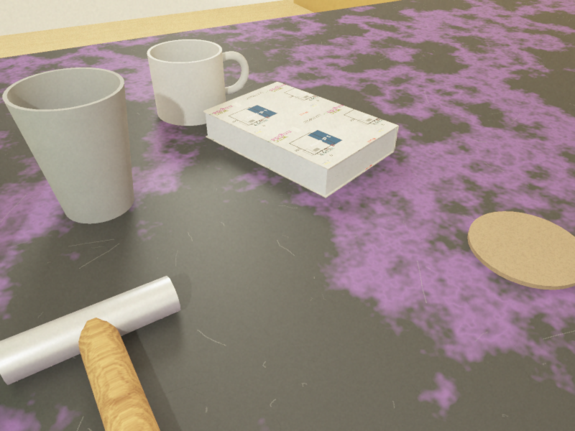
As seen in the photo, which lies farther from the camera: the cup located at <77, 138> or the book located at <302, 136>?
The book is further.
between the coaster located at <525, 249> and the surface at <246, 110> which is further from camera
The farther one is the surface at <246, 110>.
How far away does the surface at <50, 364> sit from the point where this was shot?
281 millimeters or so.
